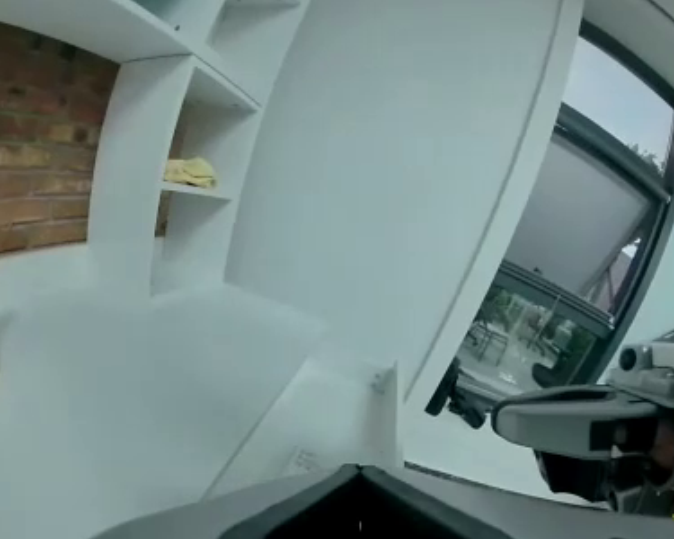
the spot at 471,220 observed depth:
92.3 centimeters
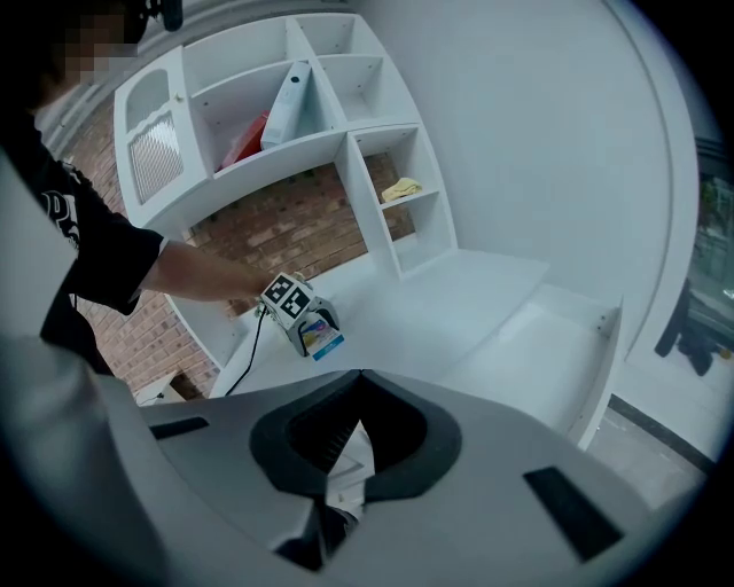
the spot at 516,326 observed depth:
37.3 centimeters
